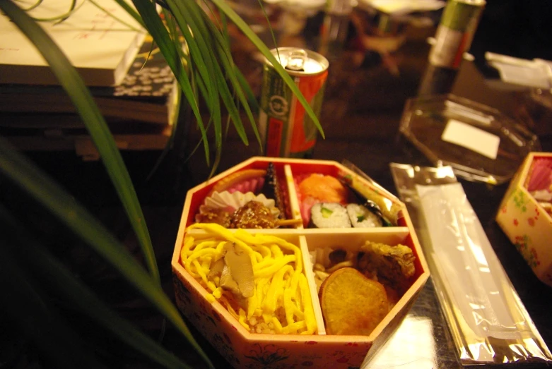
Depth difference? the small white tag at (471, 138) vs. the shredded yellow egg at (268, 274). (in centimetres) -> 17.7
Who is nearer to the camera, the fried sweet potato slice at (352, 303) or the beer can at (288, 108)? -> fried sweet potato slice
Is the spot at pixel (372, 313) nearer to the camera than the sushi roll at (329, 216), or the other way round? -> spot at pixel (372, 313)
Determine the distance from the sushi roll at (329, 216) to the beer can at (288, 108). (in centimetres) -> 8.6
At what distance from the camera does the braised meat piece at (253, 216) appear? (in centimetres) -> 31.4
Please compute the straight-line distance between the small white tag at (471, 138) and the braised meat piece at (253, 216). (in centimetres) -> 26.5
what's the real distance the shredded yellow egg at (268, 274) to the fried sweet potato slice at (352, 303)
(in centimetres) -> 5.3
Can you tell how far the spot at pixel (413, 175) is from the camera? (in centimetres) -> 40.5
